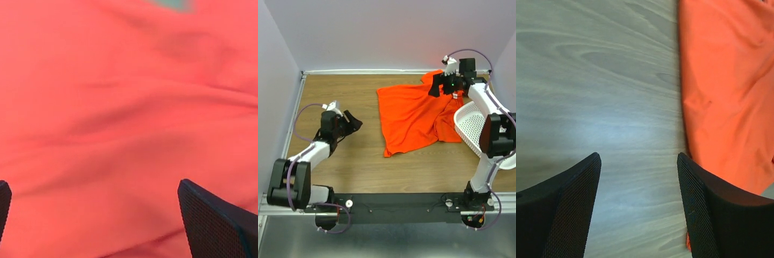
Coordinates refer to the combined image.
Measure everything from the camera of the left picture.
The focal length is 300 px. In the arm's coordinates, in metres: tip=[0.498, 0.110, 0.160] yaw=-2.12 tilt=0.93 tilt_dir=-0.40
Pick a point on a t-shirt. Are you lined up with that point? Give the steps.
T-shirt: at (87, 132)
Spot straight below the gripper: (127, 174)
Error right in the image ≈ -0.040 m
Error up in the image ≈ 0.042 m
Image right, in the arm's axes = (cos(yaw), sin(yaw)) = (cos(-2.12), sin(-2.12)) = (-0.522, -0.853)
Image up, in the arm's axes = (-sin(yaw), cos(yaw)) = (0.853, -0.522)
Move = error right × image right + error up × image up = -0.040 × (-0.522, -0.853) + 0.042 × (0.853, -0.522) = (0.057, 0.012) m
Goal = tip + move = (0.498, 0.110) + (0.057, 0.012) = (0.555, 0.122) m
Distance to move = √(0.057² + 0.012²) = 0.058 m
Lined up (within 0.02 m)? 0.058 ≥ 0.02, so no
